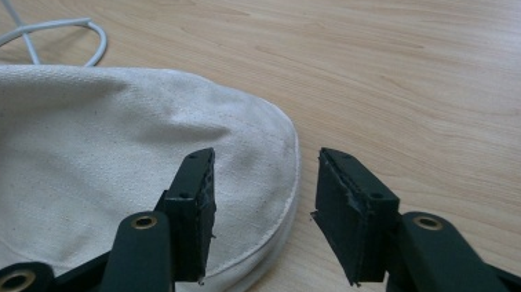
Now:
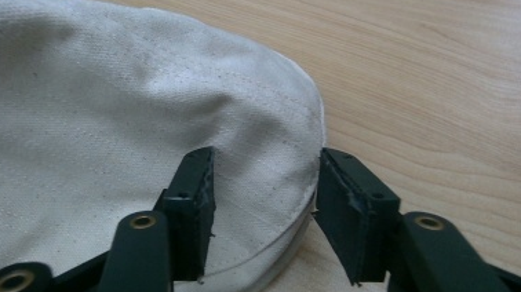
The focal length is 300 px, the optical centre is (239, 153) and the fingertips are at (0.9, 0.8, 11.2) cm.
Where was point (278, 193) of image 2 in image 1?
[266, 204]
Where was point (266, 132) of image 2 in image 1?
[255, 158]
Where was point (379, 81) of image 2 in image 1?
[347, 122]
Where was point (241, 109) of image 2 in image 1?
[236, 139]
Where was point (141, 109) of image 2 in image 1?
[163, 139]
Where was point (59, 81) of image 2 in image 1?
[110, 118]
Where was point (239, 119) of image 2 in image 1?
[234, 146]
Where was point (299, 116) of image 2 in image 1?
[276, 147]
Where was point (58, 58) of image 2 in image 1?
[113, 102]
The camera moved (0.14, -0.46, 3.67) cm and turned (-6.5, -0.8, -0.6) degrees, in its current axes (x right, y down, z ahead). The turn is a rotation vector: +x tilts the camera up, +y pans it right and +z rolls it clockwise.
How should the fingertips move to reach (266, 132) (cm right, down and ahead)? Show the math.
In image 1: (255, 158)
Lens distortion: small
Corrected for the turn = (255, 158) rotated by (6.5, 0.8, 0.6) degrees = (259, 124)
Shift in y = 124 − 132 = -8 px, too small to triangulate
Estimated depth ≈ 11.1 cm
Right of the camera = (x − centre x) × depth / focal length = (266 − 239) × 11.1 / 300 = 1.0 cm
Down from the camera = (y − centre y) × depth / focal length = (132 − 153) × 11.1 / 300 = -0.8 cm
From the fingertips = (right, down, depth) − fingertips = (1.0, -0.8, 11.1) − (0.9, 0.8, 11.2) = (0.1, -1.6, -0.1) cm
If I closed now, would that point be between the fingertips? maybe
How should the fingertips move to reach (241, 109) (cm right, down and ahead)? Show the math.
In image 1: (236, 139)
Lens distortion: small
Corrected for the turn = (236, 139) rotated by (6.5, 0.8, 0.6) degrees = (241, 105)
Shift in y = 105 − 109 = -4 px, too small to triangulate
Estimated depth ≈ 10.9 cm
Right of the camera = (x − centre x) × depth / focal length = (241 − 239) × 10.9 / 300 = 0.1 cm
Down from the camera = (y − centre y) × depth / focal length = (109 − 153) × 10.9 / 300 = -1.6 cm
From the fingertips = (right, down, depth) − fingertips = (0.1, -1.6, 10.9) − (0.9, 0.8, 11.2) = (-0.8, -2.4, -0.3) cm
If I closed now, would that point be between the fingertips? no
